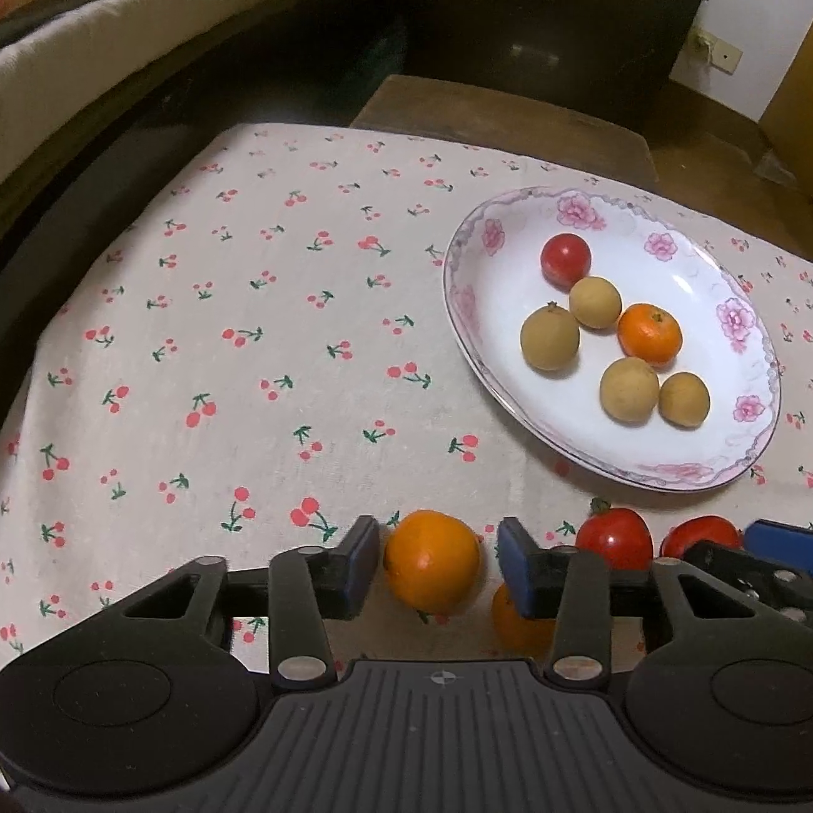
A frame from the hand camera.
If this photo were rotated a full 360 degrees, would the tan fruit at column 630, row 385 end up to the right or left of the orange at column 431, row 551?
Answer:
right
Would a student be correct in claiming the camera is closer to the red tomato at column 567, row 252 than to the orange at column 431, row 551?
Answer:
no
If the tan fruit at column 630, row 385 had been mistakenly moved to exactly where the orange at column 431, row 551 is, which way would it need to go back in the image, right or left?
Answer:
right
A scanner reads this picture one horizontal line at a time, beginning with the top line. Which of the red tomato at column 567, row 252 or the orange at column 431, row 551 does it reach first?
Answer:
the red tomato
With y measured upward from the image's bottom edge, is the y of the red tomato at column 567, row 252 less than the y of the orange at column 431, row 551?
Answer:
no
